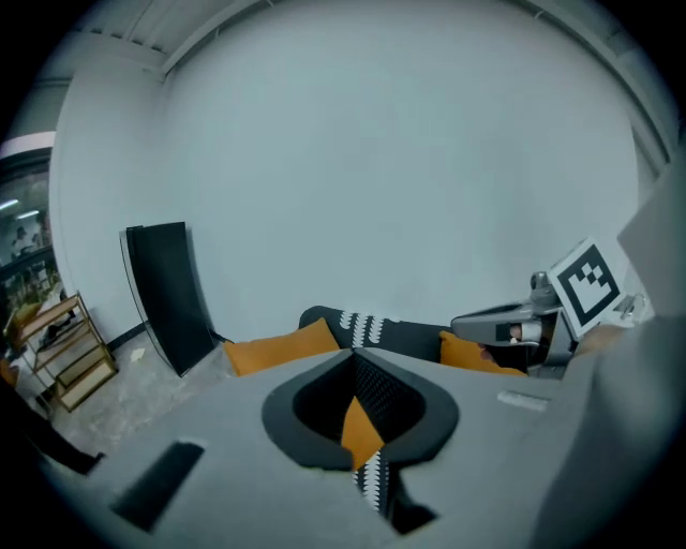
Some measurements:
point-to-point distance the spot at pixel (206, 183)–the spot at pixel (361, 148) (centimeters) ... 92.1
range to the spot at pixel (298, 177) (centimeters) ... 58.8
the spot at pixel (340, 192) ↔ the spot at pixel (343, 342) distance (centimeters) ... 61.1
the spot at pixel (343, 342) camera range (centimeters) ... 67.0
